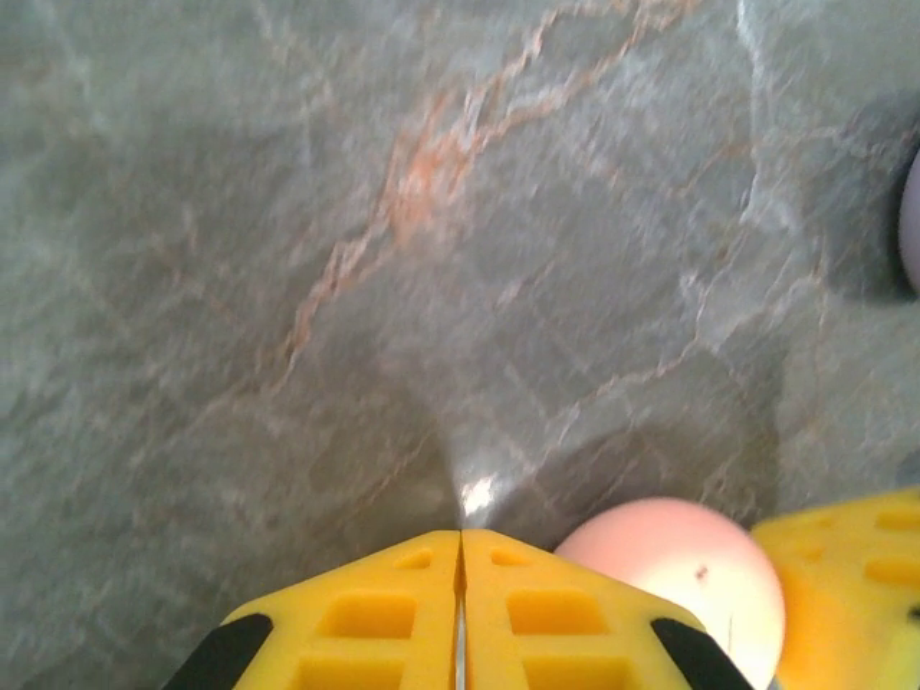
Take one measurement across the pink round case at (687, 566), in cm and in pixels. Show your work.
Physical span ≈ 3.5 cm
Opposite edges: (607, 512), (784, 632)
Apparent span = √((784 - 607)² + (632 - 512)²) = 214 px
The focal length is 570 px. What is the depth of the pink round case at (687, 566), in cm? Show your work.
Depth = focal length × physical span / apparent span = 570 × 3.5 / 214 = 9.3 cm
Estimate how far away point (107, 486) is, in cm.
7.1
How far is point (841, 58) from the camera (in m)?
0.103
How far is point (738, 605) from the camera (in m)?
0.089
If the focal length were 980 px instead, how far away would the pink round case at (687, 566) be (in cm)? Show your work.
Depth = focal length × physical span / apparent span = 980 × 3.5 / 214 = 16.0 cm
